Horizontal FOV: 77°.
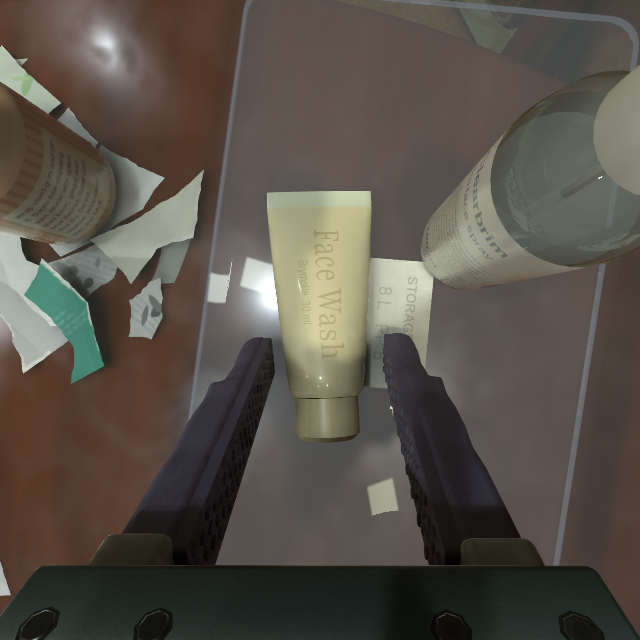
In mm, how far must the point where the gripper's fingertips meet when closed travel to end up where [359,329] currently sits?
21

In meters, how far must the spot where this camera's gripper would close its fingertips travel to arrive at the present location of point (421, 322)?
0.043

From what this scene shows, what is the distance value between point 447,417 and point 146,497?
7.5 centimetres

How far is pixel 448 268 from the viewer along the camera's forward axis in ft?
0.460

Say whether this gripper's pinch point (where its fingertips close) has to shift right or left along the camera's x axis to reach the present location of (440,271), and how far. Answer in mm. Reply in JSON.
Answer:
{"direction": "right", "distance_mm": 42}

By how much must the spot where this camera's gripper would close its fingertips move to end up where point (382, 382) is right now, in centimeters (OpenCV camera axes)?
(2.4, 1.3, 0.6)

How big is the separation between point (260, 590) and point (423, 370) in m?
0.091

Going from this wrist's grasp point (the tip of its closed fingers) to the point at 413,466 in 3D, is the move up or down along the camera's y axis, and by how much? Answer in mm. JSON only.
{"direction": "down", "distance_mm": 22}

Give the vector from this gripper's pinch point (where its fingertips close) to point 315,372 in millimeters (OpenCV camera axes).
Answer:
(-5, 5, -21)

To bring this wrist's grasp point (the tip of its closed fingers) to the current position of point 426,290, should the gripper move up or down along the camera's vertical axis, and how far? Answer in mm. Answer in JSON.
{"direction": "up", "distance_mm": 27}

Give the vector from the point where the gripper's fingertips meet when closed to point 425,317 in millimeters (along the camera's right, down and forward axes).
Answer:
(42, -15, 4)

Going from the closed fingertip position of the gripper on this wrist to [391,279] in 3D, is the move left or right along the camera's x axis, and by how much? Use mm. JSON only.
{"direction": "right", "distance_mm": 28}

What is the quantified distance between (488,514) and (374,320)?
10.5 cm

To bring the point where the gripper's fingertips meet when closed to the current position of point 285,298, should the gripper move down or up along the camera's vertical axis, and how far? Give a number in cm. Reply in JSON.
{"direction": "up", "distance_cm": 2.3}

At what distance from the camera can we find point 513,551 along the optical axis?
67 millimetres

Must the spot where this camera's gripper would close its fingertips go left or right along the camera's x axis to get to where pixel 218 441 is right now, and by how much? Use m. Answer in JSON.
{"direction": "left", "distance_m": 0.029}

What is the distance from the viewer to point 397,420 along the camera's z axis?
0.405ft

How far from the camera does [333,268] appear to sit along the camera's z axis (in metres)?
0.157

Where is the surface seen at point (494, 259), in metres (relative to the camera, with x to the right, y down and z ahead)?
(0.045, -0.016, 0.103)

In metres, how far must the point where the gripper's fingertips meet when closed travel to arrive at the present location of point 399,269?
0.048
